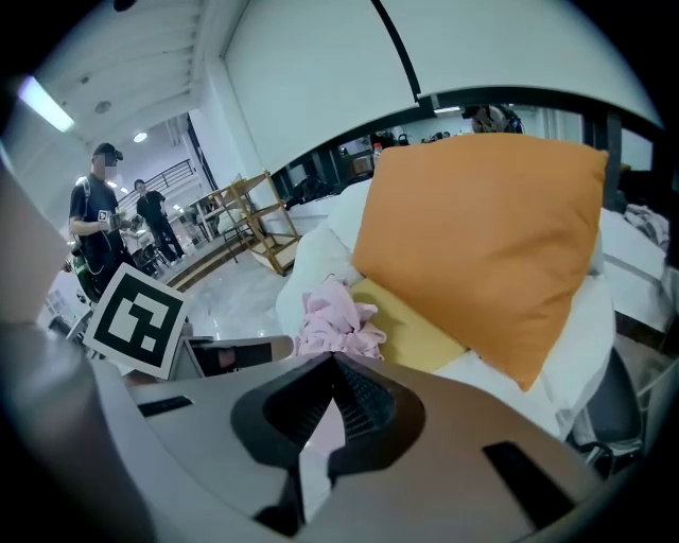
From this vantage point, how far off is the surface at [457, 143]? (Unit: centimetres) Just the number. 19.9
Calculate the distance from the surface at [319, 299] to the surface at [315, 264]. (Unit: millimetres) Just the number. 247
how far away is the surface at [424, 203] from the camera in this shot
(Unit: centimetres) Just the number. 26.5
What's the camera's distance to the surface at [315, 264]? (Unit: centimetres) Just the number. 52.0
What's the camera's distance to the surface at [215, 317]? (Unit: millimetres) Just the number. 969
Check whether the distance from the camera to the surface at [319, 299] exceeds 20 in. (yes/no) no
